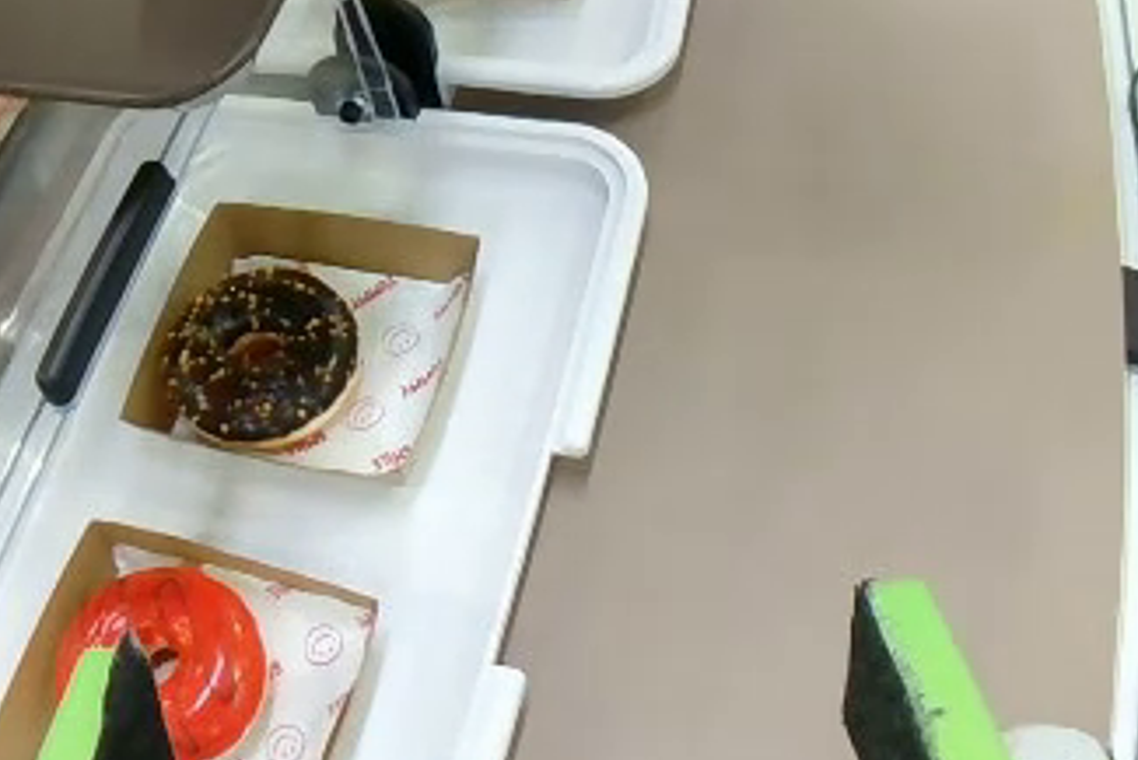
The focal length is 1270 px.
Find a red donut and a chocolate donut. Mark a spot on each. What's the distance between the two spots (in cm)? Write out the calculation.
Red donut: pixel (194, 628), depth ≈ 50.5 cm
Chocolate donut: pixel (264, 355), depth ≈ 58.7 cm
Offset in the image plane ≈ 11.0 cm
Depth offset = 58.7 - 50.5 = 8.2 cm
Total distance = √(offset in the image plane² + depth offset²) = √(11.0² + 8.2²) = 13.7 cm
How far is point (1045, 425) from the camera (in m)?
0.520
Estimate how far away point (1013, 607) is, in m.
0.477
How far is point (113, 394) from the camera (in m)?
0.611
